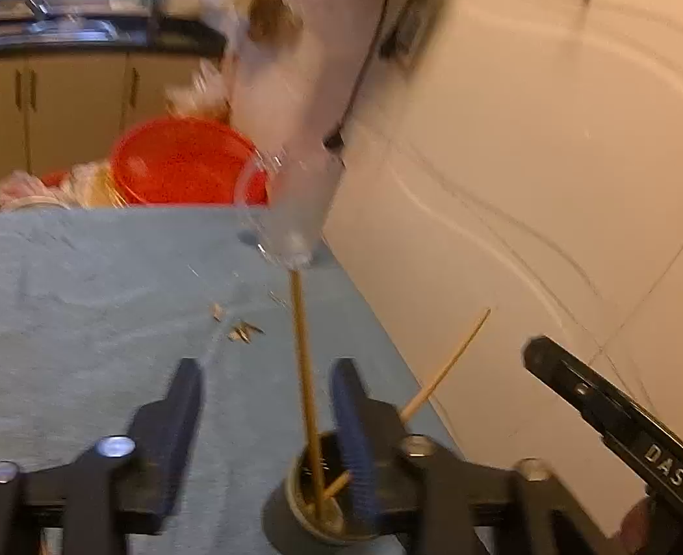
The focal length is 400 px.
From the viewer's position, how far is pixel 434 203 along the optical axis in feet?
1.865

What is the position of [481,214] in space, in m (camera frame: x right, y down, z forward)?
(0.187, -0.080, 0.503)

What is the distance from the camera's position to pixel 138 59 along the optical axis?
1078mm

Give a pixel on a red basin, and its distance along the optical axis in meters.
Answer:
[184,169], 0.891 meters

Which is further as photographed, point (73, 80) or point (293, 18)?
point (73, 80)

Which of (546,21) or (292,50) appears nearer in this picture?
(546,21)

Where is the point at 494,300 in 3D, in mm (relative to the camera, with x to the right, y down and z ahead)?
(201, 30, 495)

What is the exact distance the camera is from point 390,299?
66.2cm

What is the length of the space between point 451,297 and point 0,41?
1.544 metres

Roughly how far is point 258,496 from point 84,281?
0.974ft

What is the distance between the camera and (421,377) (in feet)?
2.006

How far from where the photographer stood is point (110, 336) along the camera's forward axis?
13.61 inches

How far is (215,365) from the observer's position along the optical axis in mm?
374

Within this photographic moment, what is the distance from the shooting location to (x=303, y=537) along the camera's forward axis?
0.711 ft

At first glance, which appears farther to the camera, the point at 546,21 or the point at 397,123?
the point at 397,123

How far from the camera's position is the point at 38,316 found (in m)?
0.319

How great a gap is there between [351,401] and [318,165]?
15.68 inches

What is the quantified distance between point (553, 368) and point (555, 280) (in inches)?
11.51
